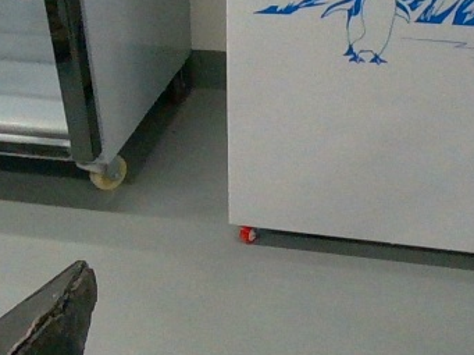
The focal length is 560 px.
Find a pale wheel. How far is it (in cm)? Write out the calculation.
Pixel: (109, 173)
Opposite edges: (94, 184), (127, 165)
Span in pixels = √((127 - 94)² + (184 - 165)²) = 38 px
True span ≈ 6.7 cm
Distance from the camera = focal length × true span / span in pixels = 560 × 6.7 / 38 = 98.7 cm
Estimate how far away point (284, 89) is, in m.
0.751
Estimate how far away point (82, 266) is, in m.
0.095
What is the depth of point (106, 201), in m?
1.007
